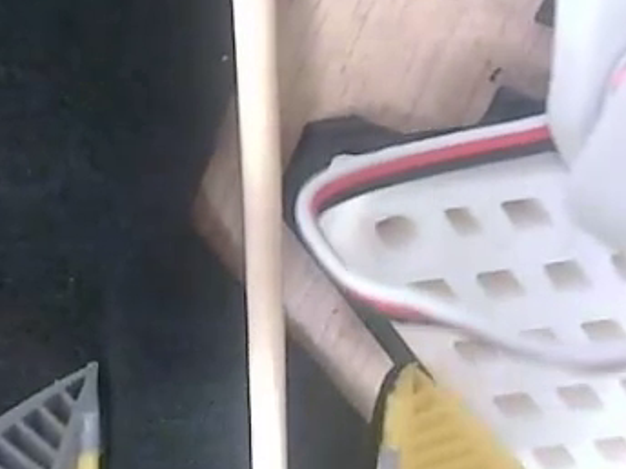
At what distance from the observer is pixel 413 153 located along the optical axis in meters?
0.112

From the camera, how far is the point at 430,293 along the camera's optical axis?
116 mm

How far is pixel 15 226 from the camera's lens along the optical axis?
12.3 cm

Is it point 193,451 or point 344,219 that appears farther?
point 193,451

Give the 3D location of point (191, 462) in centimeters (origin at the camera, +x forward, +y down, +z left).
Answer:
(14.0, 3.9, 2.1)

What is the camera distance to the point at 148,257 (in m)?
0.127

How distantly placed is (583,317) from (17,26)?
8.8 cm

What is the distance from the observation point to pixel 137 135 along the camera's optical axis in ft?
0.394

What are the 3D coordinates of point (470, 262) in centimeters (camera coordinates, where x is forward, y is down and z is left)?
(11.5, 0.4, -2.1)

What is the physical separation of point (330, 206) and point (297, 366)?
33 millimetres

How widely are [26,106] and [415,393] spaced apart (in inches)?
2.72

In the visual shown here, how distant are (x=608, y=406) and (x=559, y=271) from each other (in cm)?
2.3

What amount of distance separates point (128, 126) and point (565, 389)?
0.073m

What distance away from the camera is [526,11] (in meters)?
0.118

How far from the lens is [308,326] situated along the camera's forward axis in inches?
5.20

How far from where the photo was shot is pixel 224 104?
0.120m

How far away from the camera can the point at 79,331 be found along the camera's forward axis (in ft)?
0.428

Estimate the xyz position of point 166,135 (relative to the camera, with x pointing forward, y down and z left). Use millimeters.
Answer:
(121, -15, 22)

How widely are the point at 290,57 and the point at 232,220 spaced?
26mm

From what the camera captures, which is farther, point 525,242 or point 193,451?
point 193,451
